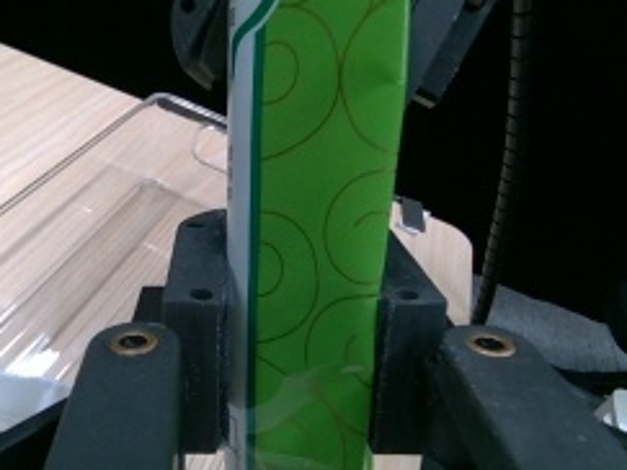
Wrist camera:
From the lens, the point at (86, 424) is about 5.8 centimetres away.
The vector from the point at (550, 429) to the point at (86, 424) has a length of 5.1 centimetres.
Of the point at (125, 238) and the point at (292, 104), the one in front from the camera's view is the point at (292, 104).
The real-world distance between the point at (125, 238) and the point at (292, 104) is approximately 33.6 centimetres.
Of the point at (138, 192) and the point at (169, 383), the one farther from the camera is the point at (138, 192).
